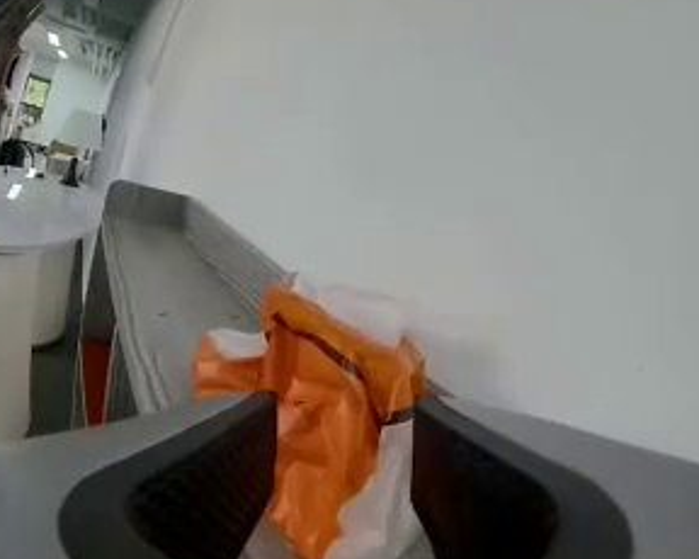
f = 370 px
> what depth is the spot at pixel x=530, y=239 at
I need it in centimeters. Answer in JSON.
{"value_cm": 17.7}
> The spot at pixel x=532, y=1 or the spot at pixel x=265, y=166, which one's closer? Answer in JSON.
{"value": "spot at pixel x=532, y=1"}
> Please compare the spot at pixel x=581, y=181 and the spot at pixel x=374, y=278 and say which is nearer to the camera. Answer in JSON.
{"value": "spot at pixel x=581, y=181"}
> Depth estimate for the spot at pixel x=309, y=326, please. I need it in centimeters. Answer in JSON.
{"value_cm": 14.0}
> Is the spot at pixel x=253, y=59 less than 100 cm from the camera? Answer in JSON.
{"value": true}
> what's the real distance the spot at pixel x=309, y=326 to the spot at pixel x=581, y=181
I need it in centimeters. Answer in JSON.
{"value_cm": 14.6}
